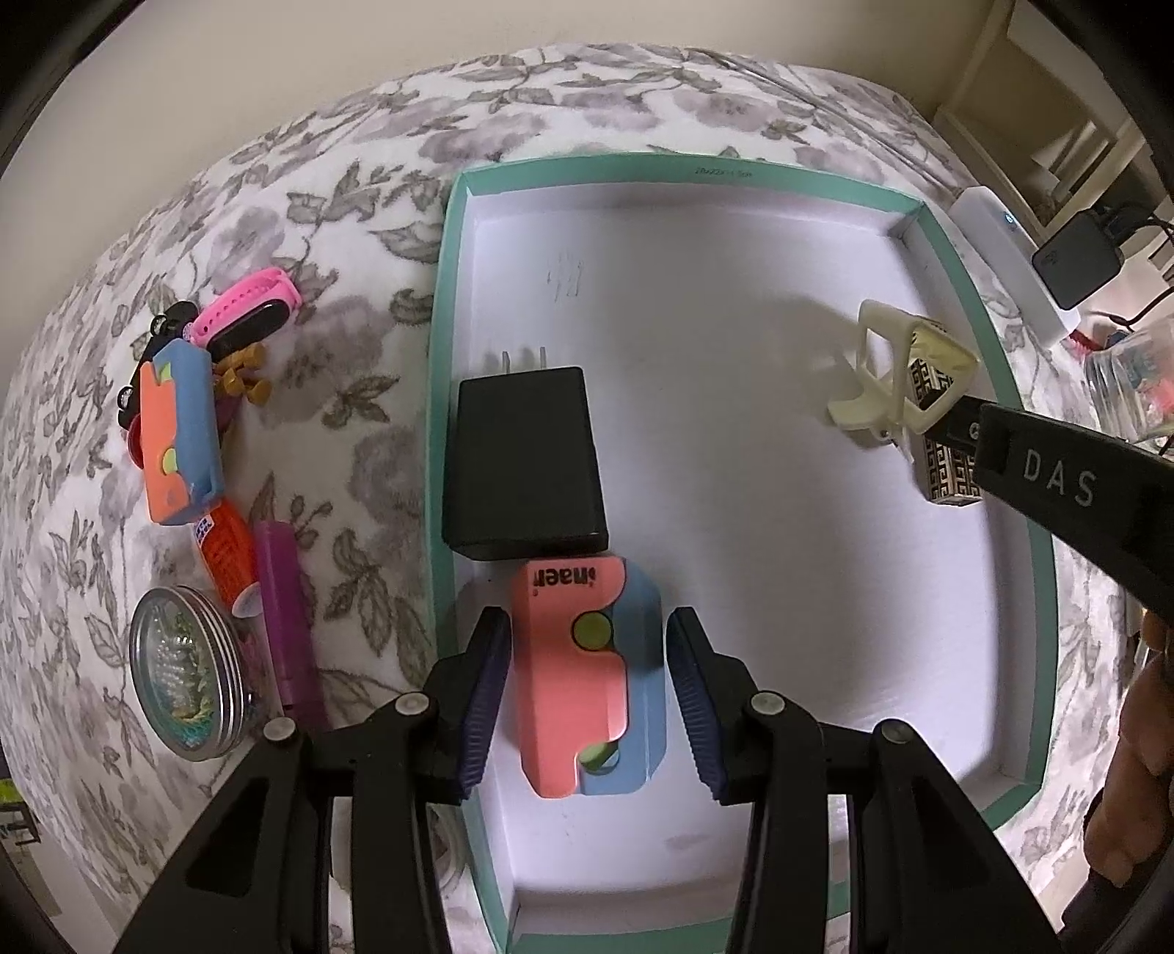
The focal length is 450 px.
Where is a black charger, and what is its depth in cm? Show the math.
Location: (525, 470)
Opposite edges: (444, 475), (596, 459)
Size in the image = sqrt((596 - 444)^2 + (475 - 459)^2) = 153 px
Physical size: about 4.2 cm
Distance from the camera = focal length * physical size / size in the image = 450 * 4.2 / 153 = 12.4 cm
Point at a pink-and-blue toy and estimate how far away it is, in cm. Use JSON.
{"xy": [579, 696], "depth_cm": 11.3}
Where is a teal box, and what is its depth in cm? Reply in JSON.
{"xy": [439, 410], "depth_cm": 12.4}
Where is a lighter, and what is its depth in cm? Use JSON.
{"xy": [946, 478], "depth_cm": 12.9}
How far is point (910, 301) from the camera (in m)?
0.159
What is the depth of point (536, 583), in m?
0.118
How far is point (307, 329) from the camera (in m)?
0.164
